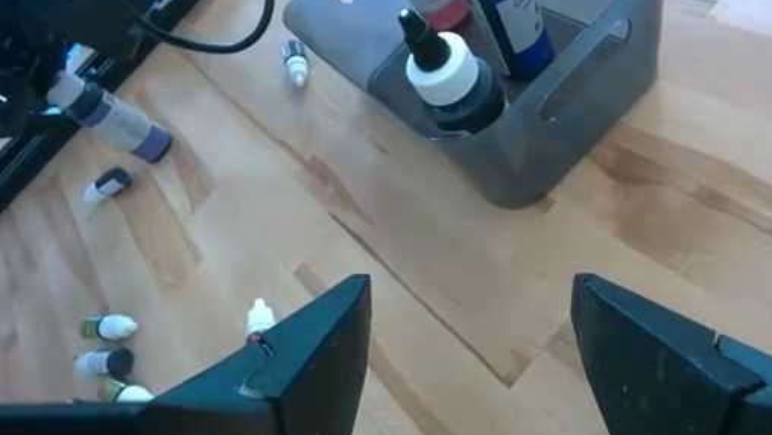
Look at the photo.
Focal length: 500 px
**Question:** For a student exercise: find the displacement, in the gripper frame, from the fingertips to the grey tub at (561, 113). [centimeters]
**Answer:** Roughly 4.5 cm right, 2.1 cm up and 12.6 cm forward.

